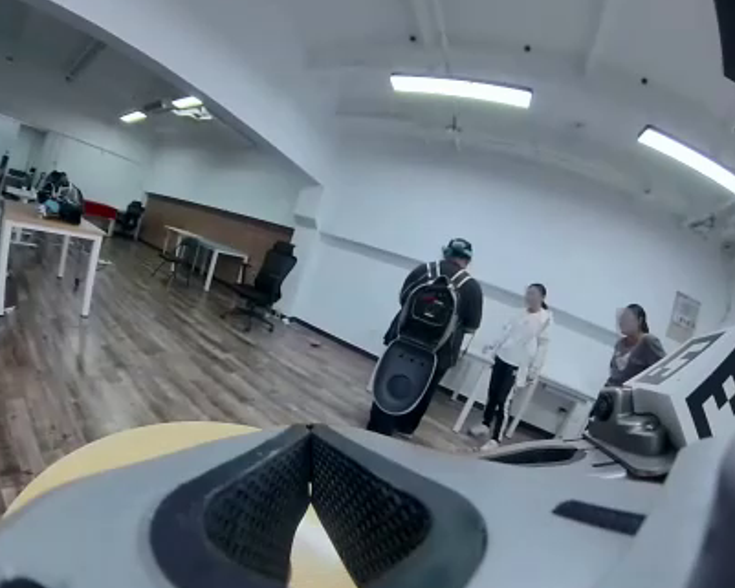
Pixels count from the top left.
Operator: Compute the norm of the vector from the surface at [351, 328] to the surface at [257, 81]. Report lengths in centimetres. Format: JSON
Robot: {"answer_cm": 328.9}
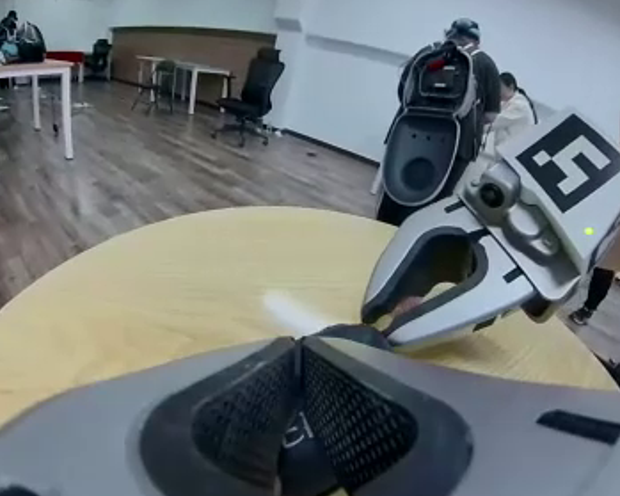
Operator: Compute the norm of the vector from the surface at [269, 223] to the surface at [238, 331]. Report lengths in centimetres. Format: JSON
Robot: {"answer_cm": 15.0}
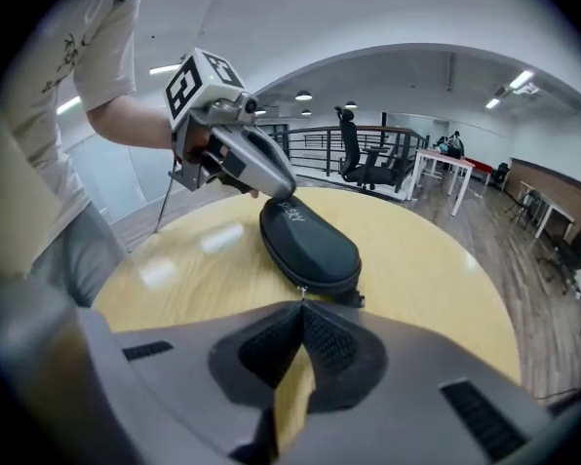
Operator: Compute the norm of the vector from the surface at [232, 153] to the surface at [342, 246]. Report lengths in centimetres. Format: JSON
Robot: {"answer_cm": 13.6}
